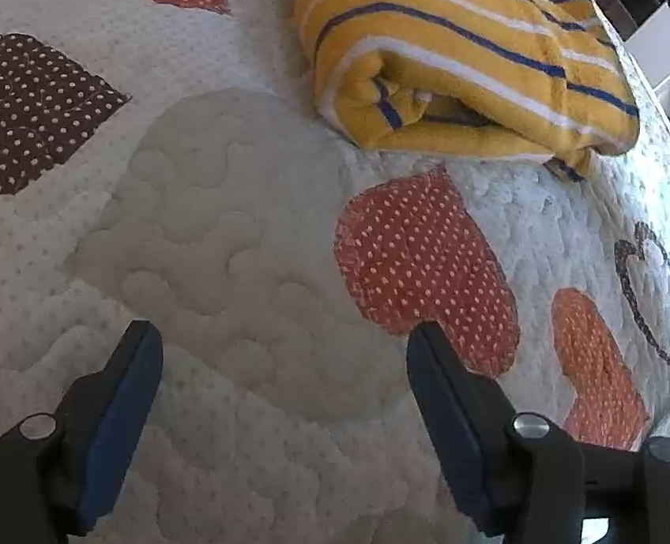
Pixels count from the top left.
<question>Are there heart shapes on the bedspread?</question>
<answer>Yes, there are heart shapes on the bedspread.</answer>
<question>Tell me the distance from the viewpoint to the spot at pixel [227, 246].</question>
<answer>0.151 meters</answer>
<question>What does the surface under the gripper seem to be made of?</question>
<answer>It seems to be made of quilted fabric.</answer>
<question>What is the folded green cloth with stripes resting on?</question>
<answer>The folded striped cloth is yellow, not green, and it is resting on a quilted bedspread.</answer>
